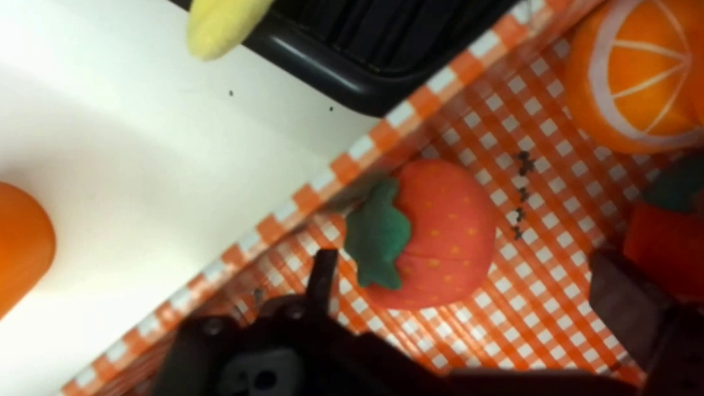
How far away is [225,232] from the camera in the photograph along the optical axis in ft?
0.687

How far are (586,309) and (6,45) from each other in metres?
0.265

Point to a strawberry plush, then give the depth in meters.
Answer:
[441, 235], 0.142 meters

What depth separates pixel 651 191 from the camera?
16.3 cm

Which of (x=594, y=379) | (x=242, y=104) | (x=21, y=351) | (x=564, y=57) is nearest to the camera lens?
(x=594, y=379)

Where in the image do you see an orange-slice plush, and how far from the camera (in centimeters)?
[640,76], 13.8 centimeters

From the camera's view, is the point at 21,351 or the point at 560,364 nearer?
the point at 560,364

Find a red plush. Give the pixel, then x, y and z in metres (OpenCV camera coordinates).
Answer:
(697,261), at (0.101, 0.019, 0.133)

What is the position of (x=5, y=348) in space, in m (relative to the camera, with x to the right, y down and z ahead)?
(-0.164, 0.071, 0.229)

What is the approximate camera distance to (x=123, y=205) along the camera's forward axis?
0.689 ft

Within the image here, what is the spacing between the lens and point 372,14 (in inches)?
7.29

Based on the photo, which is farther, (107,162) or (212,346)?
(107,162)

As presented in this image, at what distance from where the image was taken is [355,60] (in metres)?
0.185

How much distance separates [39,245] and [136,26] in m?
0.099

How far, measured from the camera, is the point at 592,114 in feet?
0.500

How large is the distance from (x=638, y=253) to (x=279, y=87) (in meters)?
0.148

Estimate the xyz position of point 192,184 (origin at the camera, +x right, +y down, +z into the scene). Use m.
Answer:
(-0.069, -0.006, 0.206)

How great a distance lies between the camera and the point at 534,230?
0.626ft

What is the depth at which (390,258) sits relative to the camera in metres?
0.143

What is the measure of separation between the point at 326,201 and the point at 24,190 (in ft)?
0.573
